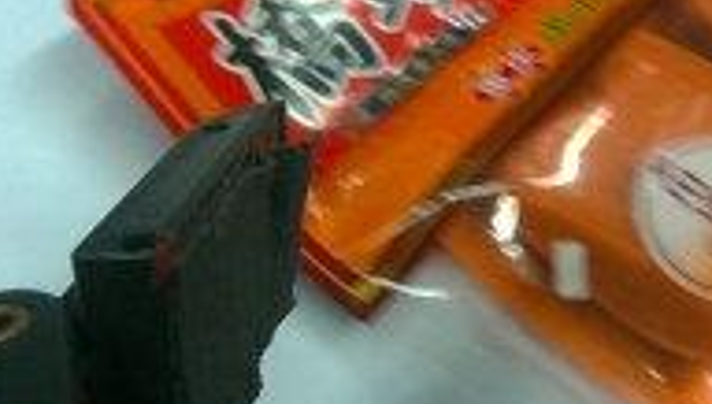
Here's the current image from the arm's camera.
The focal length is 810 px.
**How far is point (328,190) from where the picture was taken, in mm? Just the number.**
160

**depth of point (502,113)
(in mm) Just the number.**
164

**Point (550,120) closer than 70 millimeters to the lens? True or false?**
false

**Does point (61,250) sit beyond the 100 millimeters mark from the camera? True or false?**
true

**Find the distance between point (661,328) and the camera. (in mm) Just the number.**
147

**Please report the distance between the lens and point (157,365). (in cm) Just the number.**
7.3

